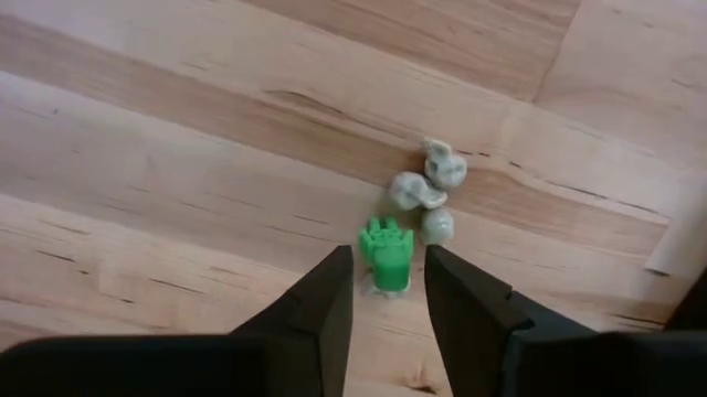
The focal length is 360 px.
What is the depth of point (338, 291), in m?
0.07
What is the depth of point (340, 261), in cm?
9.2
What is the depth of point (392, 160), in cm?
12.8
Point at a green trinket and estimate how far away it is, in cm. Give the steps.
Location: (384, 245)
Edges: (360, 252), (413, 257)
Size in the image = sqrt((413 - 360)^2 + (257 - 252)^2) = 53 px
Actual size: about 1.8 cm
Distance from the camera = focal length * actual size / size in the image = 360 * 1.8 / 53 = 12.2 cm
